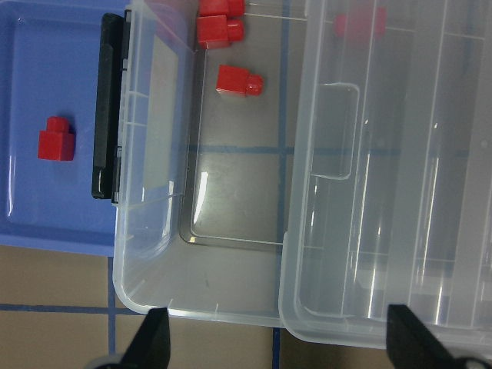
How far off is the red block at pixel <57, 142> from whoever took this picture?
(1) 28.1 inches (2) 18.1 inches
2
In the real world, how long is the red block at pixel <57, 142>?
(1) 1.1 inches (2) 0.8 inches (3) 1.6 inches (4) 2.2 inches
4
